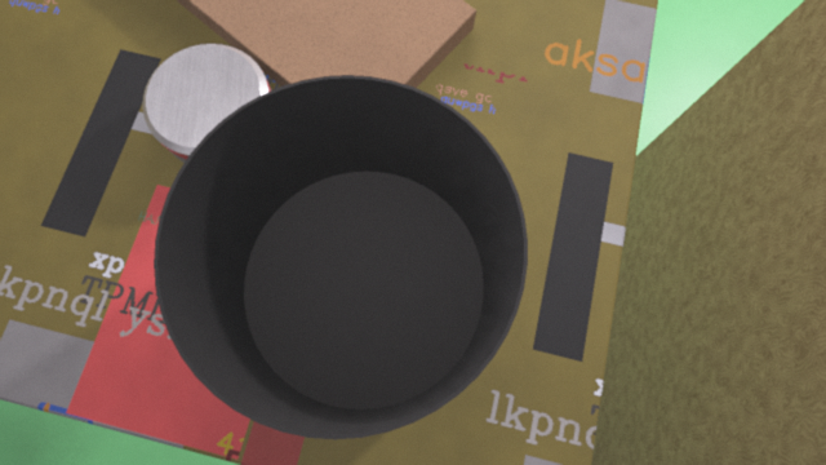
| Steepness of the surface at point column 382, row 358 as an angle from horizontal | 0 degrees |
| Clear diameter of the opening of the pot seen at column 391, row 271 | 16.3 centimetres |
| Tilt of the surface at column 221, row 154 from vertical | 0 degrees |
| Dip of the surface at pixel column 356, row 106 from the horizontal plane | 90 degrees |
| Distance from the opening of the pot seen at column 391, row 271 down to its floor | 12.1 centimetres |
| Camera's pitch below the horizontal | 75 degrees |
